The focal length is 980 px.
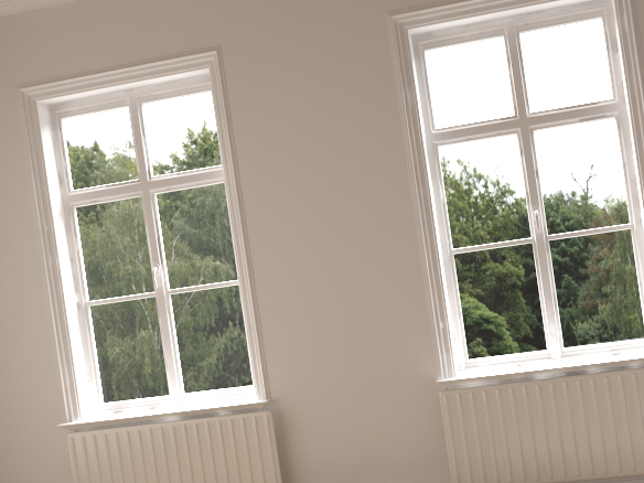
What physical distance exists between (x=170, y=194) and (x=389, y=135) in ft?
4.48

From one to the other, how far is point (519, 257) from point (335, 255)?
988mm

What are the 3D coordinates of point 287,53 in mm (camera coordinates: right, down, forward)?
(-185, -1008, 5308)

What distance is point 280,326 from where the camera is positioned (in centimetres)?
531

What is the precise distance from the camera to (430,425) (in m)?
5.12

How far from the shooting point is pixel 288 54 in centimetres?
531

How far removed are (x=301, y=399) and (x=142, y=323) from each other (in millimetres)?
1099

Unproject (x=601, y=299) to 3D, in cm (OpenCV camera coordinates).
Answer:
(148, 31, 512)

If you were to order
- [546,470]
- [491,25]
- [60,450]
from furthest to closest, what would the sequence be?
[60,450] → [491,25] → [546,470]

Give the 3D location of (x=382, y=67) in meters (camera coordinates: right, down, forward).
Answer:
(0.32, -0.91, 5.19)

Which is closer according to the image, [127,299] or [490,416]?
[490,416]

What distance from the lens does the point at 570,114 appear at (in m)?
5.13

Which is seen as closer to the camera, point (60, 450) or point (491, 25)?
point (491, 25)

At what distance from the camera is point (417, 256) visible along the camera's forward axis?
5139 millimetres

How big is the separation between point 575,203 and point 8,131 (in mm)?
3211

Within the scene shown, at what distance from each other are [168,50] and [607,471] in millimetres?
3234

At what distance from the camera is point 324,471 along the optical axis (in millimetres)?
5252

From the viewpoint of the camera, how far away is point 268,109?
5.33 metres

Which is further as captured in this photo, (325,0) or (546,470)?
(325,0)

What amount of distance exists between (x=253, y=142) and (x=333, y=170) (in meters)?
0.47

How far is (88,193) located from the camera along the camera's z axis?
5765mm

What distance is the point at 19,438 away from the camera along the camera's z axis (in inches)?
223

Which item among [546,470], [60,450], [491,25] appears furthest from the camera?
[60,450]
